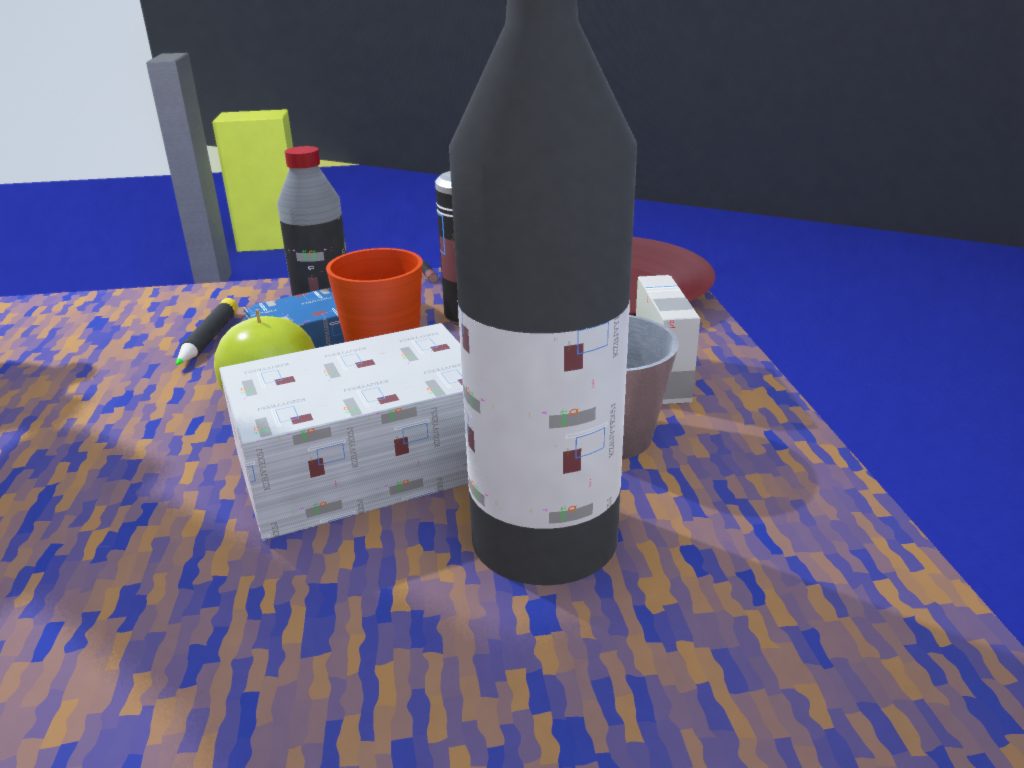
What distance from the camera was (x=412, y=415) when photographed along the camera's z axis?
0.51 metres

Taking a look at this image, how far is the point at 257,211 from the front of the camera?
11.858ft

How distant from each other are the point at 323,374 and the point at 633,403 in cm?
20.2

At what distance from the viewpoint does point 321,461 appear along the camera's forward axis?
1.624 ft

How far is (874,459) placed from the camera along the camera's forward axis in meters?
2.16

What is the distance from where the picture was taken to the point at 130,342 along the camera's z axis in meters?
0.75

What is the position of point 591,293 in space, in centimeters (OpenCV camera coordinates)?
(3.7, -4.2, 38.5)

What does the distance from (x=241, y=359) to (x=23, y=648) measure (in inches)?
9.19

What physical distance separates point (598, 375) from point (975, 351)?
2703 mm

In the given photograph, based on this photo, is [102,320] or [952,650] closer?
[952,650]

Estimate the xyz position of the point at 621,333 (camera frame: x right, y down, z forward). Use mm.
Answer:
(54, -25, 413)

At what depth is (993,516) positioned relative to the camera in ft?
6.38

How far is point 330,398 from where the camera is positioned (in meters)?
0.51

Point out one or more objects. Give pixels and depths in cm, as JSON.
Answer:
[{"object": "box", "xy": [348, 427], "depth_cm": 49.2}, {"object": "cup", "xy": [376, 297], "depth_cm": 60.9}]

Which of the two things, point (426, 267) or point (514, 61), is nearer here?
point (514, 61)

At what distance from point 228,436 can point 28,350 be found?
27.2 centimetres

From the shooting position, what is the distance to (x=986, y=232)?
355.5cm

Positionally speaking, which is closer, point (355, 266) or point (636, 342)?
point (636, 342)
